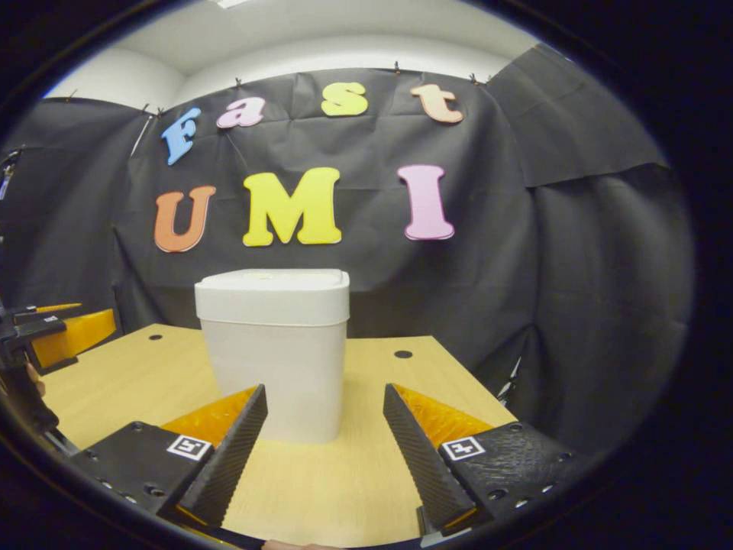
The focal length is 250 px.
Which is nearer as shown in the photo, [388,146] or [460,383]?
[460,383]

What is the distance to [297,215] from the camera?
0.797 meters

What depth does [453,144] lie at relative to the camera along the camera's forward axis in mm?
744

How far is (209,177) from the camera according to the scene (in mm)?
773

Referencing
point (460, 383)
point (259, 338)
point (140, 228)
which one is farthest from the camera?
point (140, 228)

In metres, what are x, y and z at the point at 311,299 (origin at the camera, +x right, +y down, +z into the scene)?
(-0.059, 0.029, 0.258)

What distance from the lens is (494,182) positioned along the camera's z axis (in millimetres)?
755

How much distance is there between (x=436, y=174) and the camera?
762 millimetres

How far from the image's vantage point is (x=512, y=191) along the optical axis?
74.7 cm

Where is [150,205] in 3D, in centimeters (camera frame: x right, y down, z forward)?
(-95.8, -38.3, 74.0)

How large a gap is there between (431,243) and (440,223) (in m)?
0.082

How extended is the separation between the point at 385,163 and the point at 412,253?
1.246 feet

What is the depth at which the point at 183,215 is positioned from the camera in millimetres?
767

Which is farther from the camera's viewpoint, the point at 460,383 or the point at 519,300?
the point at 519,300

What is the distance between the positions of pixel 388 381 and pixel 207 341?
427 millimetres

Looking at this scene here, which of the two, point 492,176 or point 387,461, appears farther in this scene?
point 492,176

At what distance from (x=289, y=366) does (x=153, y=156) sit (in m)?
1.338

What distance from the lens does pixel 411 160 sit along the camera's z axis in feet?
2.550

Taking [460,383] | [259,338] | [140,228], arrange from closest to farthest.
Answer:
[259,338] < [460,383] < [140,228]

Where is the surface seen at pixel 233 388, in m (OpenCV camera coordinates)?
(-0.180, 0.181, 0.270)

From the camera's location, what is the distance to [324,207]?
31.42 inches

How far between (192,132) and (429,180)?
1.098 meters

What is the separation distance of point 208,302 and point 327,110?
0.968 m
